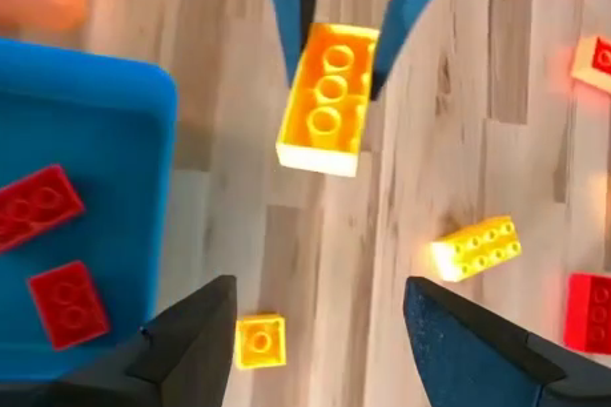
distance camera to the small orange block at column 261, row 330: 29.8 centimeters.
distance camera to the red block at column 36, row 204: 26.7 centimeters.
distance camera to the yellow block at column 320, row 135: 17.6 centimeters.
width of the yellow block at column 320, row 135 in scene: 3.2 centimeters.
